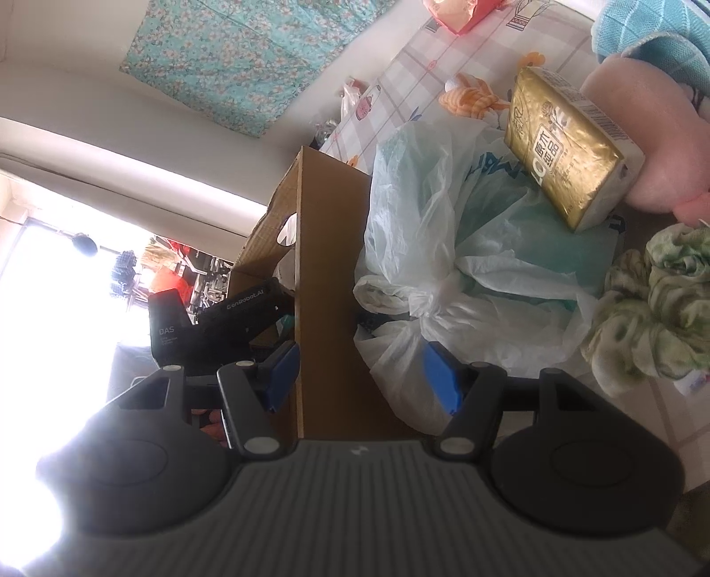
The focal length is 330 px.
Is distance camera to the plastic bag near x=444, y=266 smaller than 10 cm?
No.
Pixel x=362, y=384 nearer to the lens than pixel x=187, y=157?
Yes.
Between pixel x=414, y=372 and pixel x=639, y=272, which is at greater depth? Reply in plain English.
Looking at pixel x=414, y=372 and pixel x=639, y=272, the one further back is pixel x=414, y=372.
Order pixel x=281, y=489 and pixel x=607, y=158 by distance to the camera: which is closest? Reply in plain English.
From the camera's viewpoint, the closer of pixel x=281, y=489 and pixel x=607, y=158 is pixel x=281, y=489.
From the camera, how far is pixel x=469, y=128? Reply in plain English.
Pixel x=469, y=128 appears at a camera distance of 22.6 cm.
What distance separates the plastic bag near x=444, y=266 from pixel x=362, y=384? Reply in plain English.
A string stretched from the plastic bag near x=444, y=266 to pixel x=362, y=384 would measure 12.6 cm.
